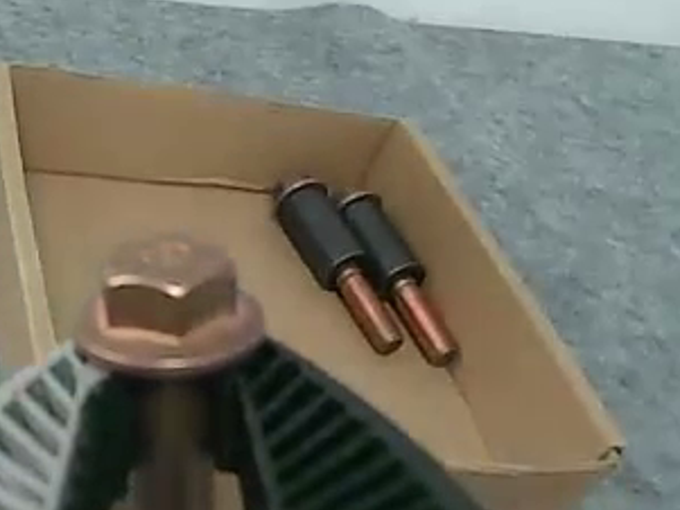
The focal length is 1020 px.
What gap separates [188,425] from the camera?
0.12 metres

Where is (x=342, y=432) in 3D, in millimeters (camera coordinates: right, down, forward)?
(0, 18, 106)

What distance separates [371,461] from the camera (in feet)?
0.33

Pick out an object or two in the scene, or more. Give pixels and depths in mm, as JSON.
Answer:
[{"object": "copper bolt", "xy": [170, 323], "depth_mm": 114}]

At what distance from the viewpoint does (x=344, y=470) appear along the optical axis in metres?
0.10

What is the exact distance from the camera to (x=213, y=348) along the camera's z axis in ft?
0.38

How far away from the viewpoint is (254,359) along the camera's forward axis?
119 mm

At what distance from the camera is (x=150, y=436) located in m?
0.12

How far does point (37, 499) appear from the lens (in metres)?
0.10

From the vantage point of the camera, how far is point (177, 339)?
114mm
